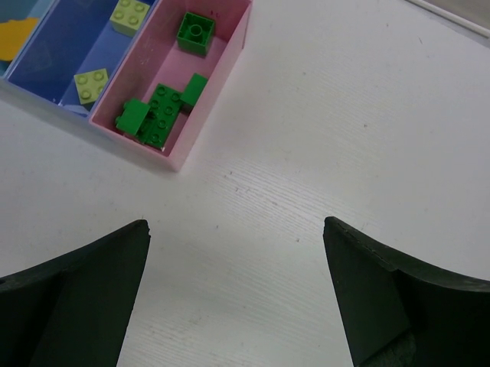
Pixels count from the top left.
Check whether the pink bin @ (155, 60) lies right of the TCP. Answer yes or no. No.
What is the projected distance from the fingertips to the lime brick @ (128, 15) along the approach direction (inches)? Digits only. 10.0
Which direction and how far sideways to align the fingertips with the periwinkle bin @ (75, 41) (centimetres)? left 16.2
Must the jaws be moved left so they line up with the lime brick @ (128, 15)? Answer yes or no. Yes.
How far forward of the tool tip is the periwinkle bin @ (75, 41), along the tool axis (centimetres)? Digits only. 21.7
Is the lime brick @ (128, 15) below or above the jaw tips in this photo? Above.
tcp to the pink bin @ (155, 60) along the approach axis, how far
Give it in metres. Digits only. 0.215
